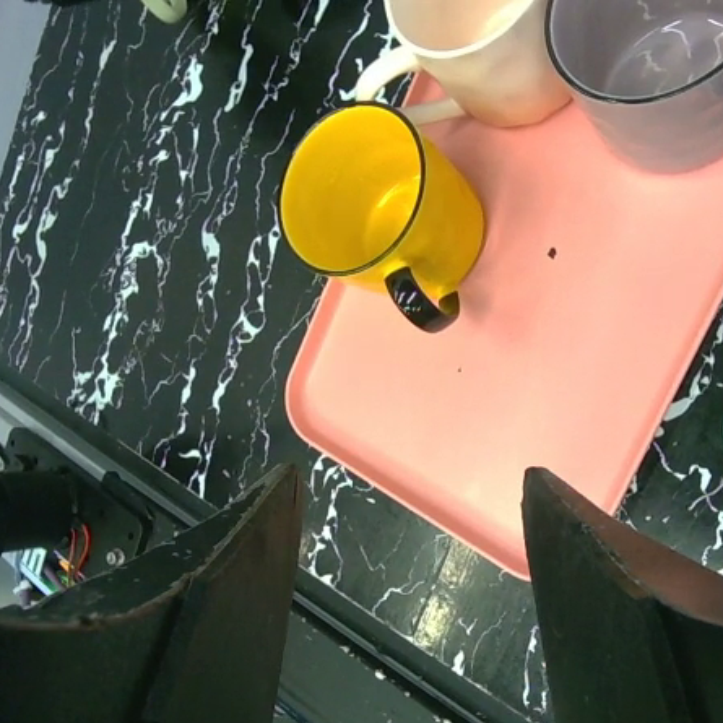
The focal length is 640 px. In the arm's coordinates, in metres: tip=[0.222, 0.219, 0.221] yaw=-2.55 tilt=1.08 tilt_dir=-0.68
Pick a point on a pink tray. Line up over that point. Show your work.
Pink tray: pixel (592, 374)
Where the gripper would land: (611, 480)
Error right in the picture ≈ -0.006 m
Error up in the picture ≈ 0.055 m
Picture right, in the arm's axes = (cos(yaw), sin(yaw)) = (cos(-2.55), sin(-2.55)) = (-0.830, -0.558)
Picture up, in the arm's axes = (-sin(yaw), cos(yaw)) = (0.558, -0.830)
Move = error right × picture right + error up × picture up = -0.006 × (-0.830, -0.558) + 0.055 × (0.558, -0.830) = (0.036, -0.042) m
Goal = tip + move = (0.222, 0.219) + (0.036, -0.042) = (0.258, 0.177) m
Distance to move = √(0.036² + (-0.042)²) = 0.055 m
Lined up to begin with (within 0.02 m)? 0.055 ≥ 0.02, so no
